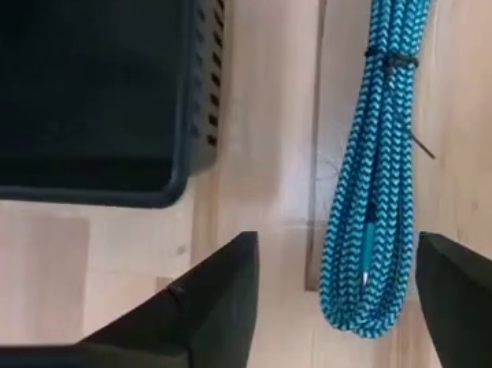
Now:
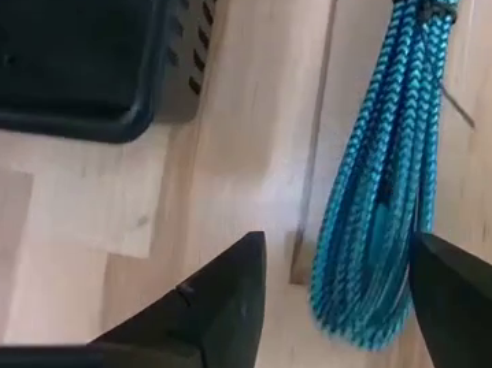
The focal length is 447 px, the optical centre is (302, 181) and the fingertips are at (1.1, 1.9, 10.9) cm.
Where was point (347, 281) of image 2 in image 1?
[348, 286]
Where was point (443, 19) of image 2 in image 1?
[406, 68]
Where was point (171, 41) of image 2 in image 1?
[194, 119]
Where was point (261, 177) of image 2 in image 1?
[272, 202]
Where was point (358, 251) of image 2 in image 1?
[354, 262]
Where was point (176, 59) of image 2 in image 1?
[198, 131]
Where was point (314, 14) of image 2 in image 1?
[302, 66]
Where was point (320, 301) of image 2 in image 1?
[329, 303]
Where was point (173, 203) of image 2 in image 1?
[204, 232]
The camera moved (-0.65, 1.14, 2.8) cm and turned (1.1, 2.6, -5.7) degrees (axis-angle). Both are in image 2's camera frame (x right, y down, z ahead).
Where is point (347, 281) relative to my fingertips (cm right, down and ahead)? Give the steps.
Match in image 1: (348, 286)
Lens distortion: small
With the camera's turn undone = (348, 286) rotated by (-1.1, -2.6, 5.7) degrees = (317, 298)
Parallax in x = 317 − 347 = -30 px
Pixels from centre = 317 − 302 = 15 px
Depth = (focal length × move right − pixels from centre × move ahead) / parallax = (447 × (-0.65) − 15 × 2.8) / (-30) = (-290.55 − 42) / (-30) = -332.55 / (-30) = 11.1 cm
Right of the camera = (x − centre x) × depth / focal length = (347 − 302) × 11.1 / 447 = 1.1 cm
Down from the camera = (y − centre y) × depth / focal length = (281 − 181) × 11.1 / 447 = 2.5 cm
Offset = (right, down, depth) − fingertips = (1.1, 2.5, 11.1) − (1.1, 1.9, 10.9) = (0.0, 0.6, 0.2) cm
Is that point where the fingertips would close? yes
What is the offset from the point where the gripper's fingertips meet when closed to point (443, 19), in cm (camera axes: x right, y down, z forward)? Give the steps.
Match in image 1: (406, 68)
Lens distortion: small
With the camera's turn undone = (406, 68) rotated by (-1.1, -2.6, 5.7) degrees = (395, 88)
Parallax in y = 88 − 19 = 69 px
Pixels from centre = 88 − 181 = -93 px
Depth = (focal length × move down − pixels from centre × move ahead) / parallax = (447 × 1.14 − (-93) × 2.8) / 69 = (509.58 − (-260.4)) / 69 = 769.98 / 69 = 11.2 cm
Right of the camera = (x − centre x) × depth / focal length = (443 − 302) × 11.2 / 447 = 3.5 cm
Down from the camera = (y − centre y) × depth / focal length = (19 − 181) × 11.2 / 447 = -4.1 cm
Offset = (right, down, depth) − fingertips = (3.5, -4.1, 11.2) − (1.1, 1.9, 10.9) = (2.4, -6.0, 0.3) cm
Is that point where the fingertips would close? no
